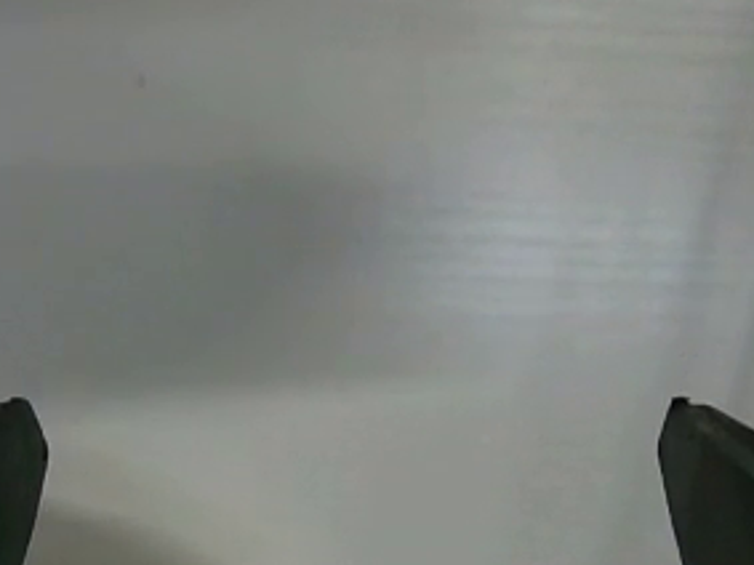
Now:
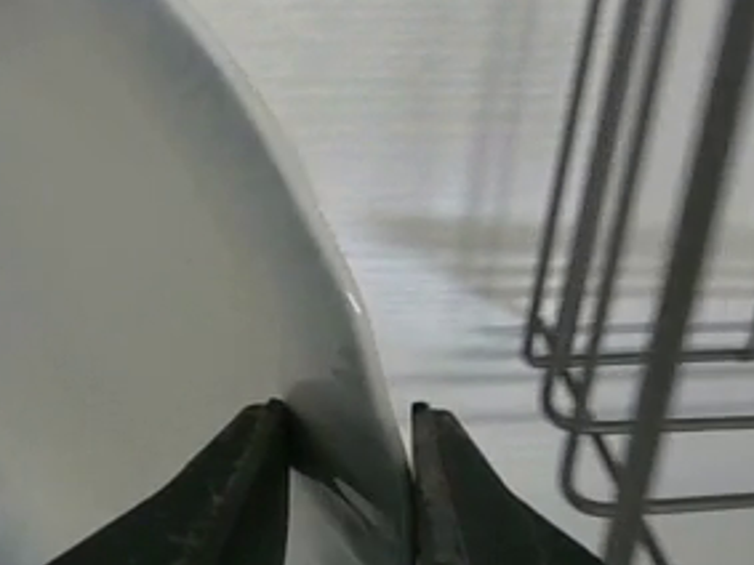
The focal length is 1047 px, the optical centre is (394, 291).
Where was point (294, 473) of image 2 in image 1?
moved
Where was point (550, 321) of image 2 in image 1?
out of view
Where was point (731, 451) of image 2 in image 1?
out of view
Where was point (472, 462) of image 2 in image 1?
on the gripper
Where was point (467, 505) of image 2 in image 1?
on the gripper
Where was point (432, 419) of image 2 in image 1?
on the gripper
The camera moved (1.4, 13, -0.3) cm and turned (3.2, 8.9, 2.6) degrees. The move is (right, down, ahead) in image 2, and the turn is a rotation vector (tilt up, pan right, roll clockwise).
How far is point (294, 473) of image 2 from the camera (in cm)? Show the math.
Match in image 1: it moved, so can't triangulate
Depth by eye ≈ 16.1 cm
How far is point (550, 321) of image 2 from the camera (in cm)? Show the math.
Match in image 1: out of view, so can't triangulate
Depth by eye ≈ 30.6 cm
